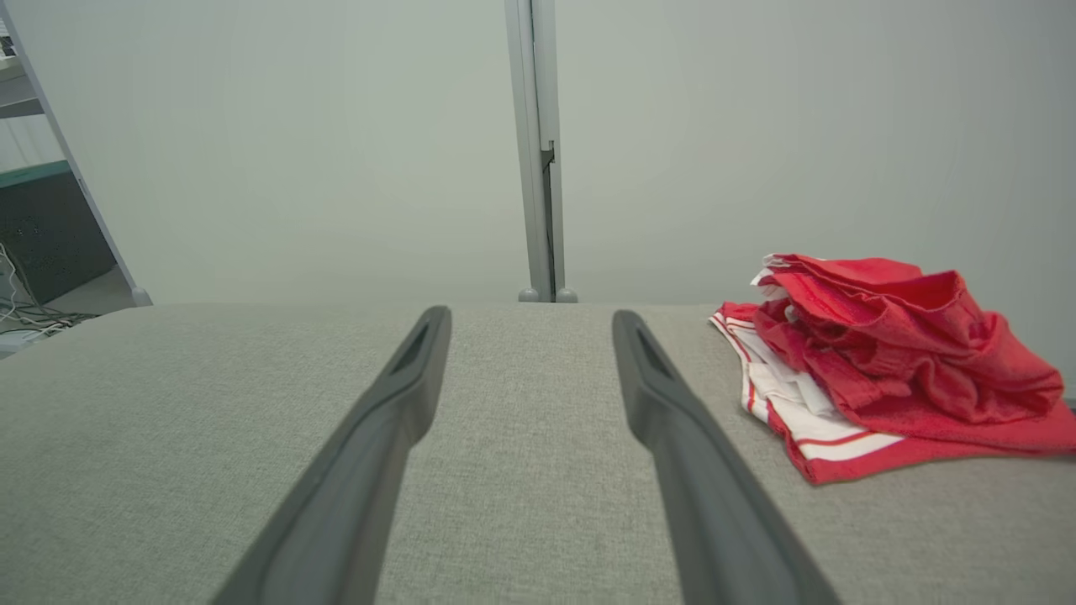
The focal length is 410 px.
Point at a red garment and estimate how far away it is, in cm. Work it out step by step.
Location: (925, 368)
Opposite edges: (907, 434), (929, 275)
Apparent size = √((929 − 907)² + (434 − 275)²) = 161 px
Real size ≈ 9.5 cm
Depth = focal length × real size ÷ apparent size = 410 × 9.5 ÷ 161 = 24.2 cm
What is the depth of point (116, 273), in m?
1.841
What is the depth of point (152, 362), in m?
0.395
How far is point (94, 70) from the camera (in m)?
0.729
